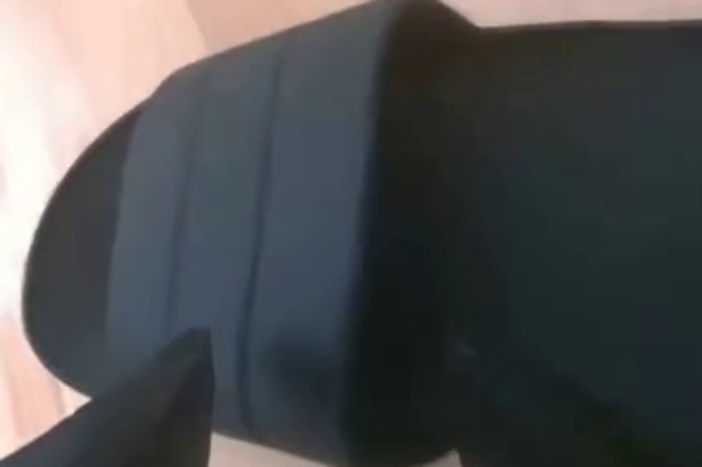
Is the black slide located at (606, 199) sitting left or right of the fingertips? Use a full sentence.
With the gripper as reference, the black slide located at (606, 199) sits to the right.
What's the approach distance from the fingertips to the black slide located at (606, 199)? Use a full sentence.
The forward distance from the fingertips along the gripper's pointing direction to the black slide located at (606, 199) is 0.7 inches.
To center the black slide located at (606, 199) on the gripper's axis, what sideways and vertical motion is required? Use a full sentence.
It's 1.9 inches to the right and 0.9 inches up in the gripper's frame.
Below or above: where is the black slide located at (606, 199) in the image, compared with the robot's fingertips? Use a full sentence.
The black slide located at (606, 199) appears above the robot's fingertips in the image.
